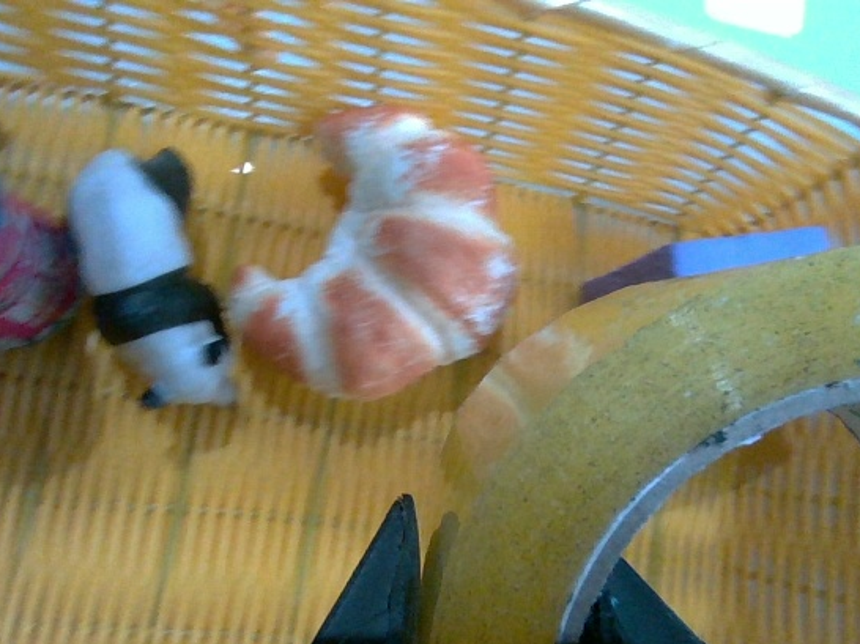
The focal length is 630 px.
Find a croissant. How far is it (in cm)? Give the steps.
Pixel: (408, 292)
Opposite edges: (319, 389), (456, 138)
Span in the image = √((456 - 319)² + (389 - 138)²) = 286 px
Actual span ≈ 9.0 cm
Depth = focal length × actual span / span in the image = 630 × 9.0 / 286 = 19.8 cm
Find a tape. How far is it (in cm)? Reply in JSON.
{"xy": [660, 377], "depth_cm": 6.9}
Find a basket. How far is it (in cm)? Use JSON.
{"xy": [131, 567], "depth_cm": 20.6}
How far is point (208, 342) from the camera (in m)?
0.186
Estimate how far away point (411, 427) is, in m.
0.230
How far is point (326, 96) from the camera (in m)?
0.219
